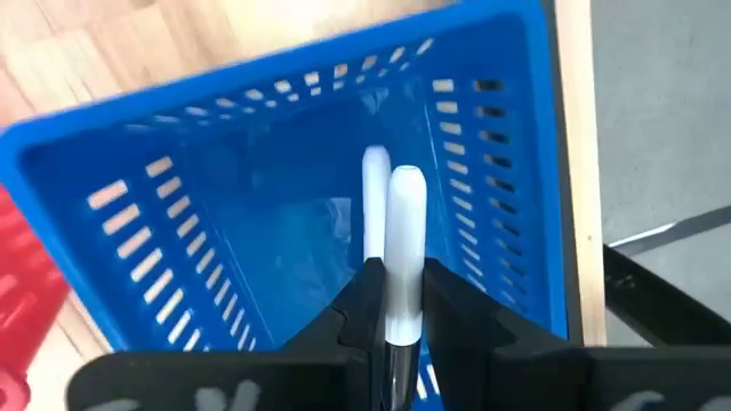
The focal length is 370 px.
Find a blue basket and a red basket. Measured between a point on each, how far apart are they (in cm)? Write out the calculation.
Blue basket: pixel (184, 183), depth ≈ 12.6 cm
Red basket: pixel (34, 289), depth ≈ 10.9 cm
Gap across the image ≈ 4.9 cm
Depth gap = 12.6 - 10.9 = 1.7 cm
Total distance = √(gap across the image² + depth gap²) = √(4.9² + 1.7²) = 5.2 cm
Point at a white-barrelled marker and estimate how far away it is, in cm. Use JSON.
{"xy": [377, 160], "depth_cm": 13.2}
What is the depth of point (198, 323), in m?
0.118
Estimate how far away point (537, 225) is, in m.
0.098
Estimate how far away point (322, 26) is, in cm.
12.2
